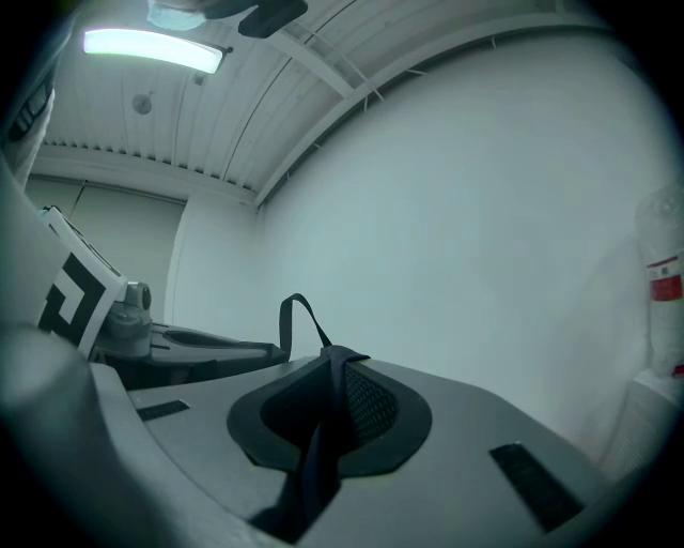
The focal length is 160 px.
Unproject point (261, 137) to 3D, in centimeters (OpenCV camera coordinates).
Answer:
(-93.7, -170.5, 152.2)

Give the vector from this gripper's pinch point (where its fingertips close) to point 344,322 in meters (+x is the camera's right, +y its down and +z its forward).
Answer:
(0.052, 0.236, 0.856)

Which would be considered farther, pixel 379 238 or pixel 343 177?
pixel 343 177

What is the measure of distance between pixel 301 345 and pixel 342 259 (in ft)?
2.42

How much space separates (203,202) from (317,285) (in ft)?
7.19

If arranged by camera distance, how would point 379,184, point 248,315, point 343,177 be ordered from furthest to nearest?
point 248,315 > point 343,177 > point 379,184

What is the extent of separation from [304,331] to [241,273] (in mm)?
1427

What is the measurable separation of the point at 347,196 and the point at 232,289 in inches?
72.64

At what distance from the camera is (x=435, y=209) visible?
67.7cm

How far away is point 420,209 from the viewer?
0.73 meters

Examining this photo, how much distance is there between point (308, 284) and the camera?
4.153 feet

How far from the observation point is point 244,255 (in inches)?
83.25

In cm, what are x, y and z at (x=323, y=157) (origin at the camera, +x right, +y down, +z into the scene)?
(-14.4, -121.5, 144.8)

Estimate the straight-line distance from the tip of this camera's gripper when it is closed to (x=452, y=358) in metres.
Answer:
0.70

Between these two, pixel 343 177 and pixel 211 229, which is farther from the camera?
pixel 211 229

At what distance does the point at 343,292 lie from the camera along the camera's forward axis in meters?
1.01

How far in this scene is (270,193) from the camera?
228.5 centimetres

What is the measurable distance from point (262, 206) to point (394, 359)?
9.081 feet

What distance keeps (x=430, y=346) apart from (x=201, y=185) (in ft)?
10.36

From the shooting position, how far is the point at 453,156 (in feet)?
2.00

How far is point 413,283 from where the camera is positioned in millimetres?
722

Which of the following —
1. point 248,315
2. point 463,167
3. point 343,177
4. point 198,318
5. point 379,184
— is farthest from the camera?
point 248,315

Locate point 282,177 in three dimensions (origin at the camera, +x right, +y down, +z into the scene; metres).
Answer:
(-0.783, -1.414, 2.044)

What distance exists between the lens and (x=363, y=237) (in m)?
0.96

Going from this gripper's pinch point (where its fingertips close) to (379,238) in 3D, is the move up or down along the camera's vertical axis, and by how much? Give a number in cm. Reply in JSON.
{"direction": "up", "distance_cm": 26.4}

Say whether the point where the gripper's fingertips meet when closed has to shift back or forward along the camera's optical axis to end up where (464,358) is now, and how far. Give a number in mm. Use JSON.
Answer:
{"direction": "forward", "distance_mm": 396}

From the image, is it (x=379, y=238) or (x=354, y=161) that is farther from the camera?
(x=354, y=161)
